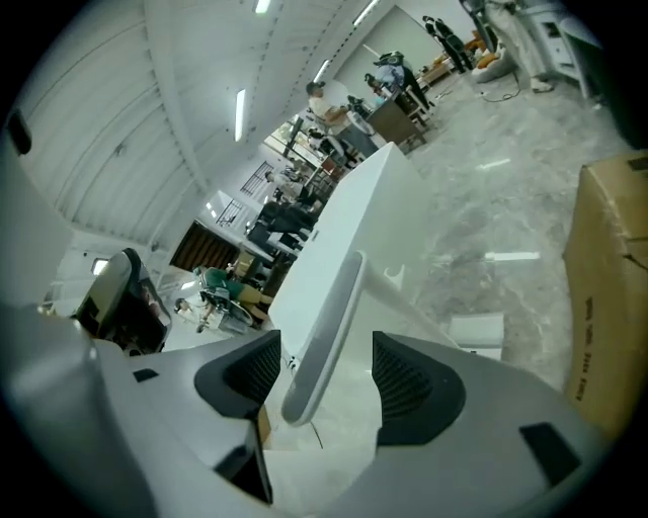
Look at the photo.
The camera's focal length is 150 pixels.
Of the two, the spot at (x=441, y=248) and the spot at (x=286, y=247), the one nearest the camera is the spot at (x=441, y=248).
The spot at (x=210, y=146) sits 217.5cm from the camera.
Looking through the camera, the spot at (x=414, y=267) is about 85.6cm away.
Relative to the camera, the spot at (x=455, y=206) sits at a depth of 85.7cm.
